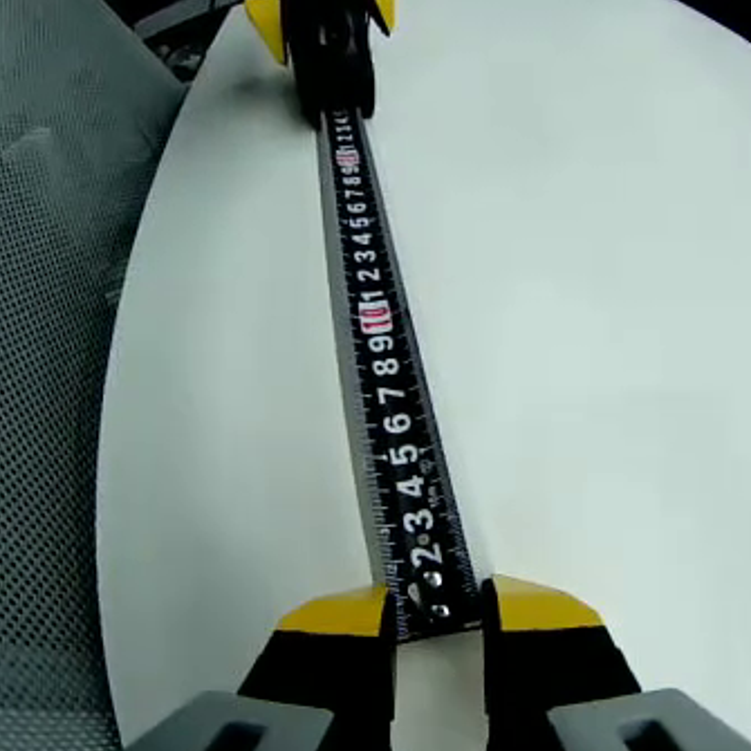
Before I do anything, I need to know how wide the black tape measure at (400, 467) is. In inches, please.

1.0 inches.

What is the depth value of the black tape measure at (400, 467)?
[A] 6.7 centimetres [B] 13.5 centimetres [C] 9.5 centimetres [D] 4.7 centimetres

[B]

